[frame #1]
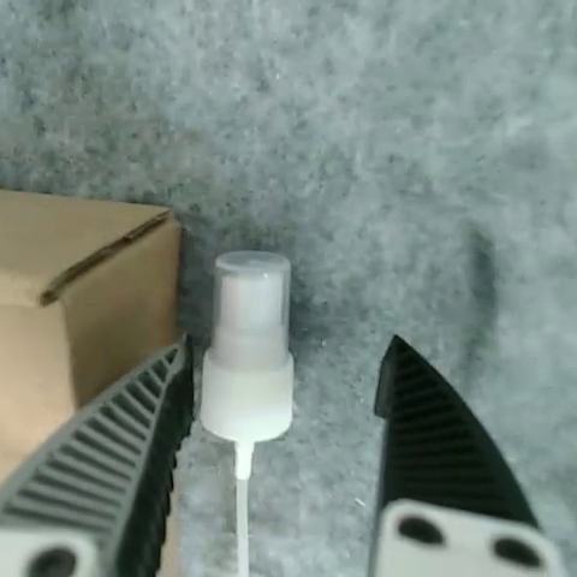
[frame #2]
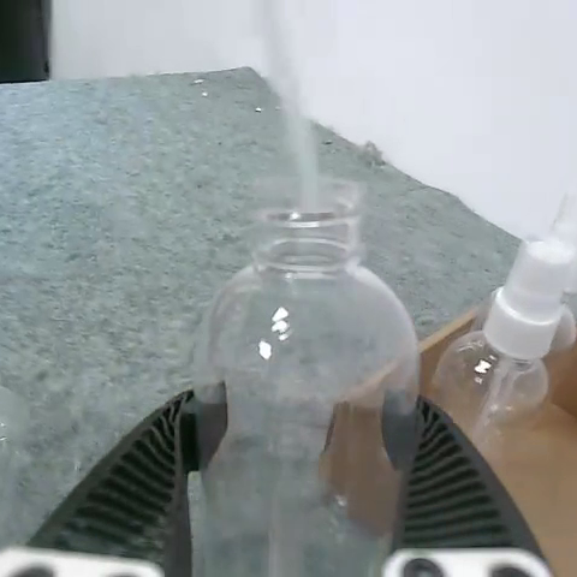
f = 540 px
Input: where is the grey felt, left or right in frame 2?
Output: Left.
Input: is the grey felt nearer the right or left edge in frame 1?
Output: Right.
